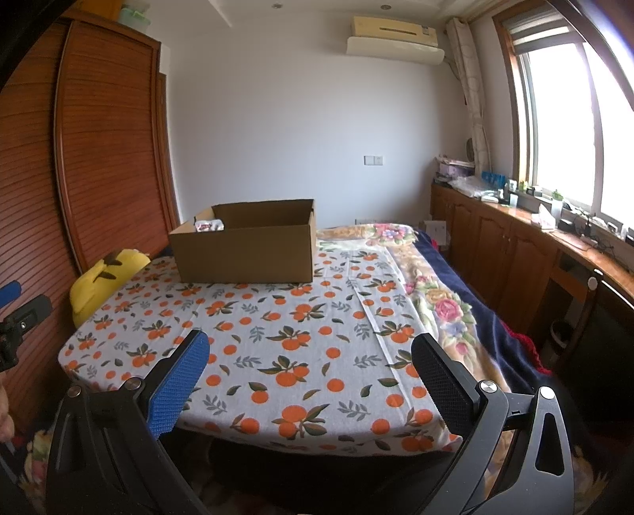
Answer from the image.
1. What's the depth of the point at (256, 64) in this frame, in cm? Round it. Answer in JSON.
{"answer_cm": 162}
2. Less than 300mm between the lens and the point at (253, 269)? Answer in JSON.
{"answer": false}
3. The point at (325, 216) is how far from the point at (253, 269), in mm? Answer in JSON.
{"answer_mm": 1847}
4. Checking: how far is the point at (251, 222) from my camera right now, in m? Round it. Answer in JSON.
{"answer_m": 0.67}
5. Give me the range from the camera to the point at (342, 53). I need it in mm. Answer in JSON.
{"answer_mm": 1563}
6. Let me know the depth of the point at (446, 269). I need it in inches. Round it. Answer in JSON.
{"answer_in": 40}
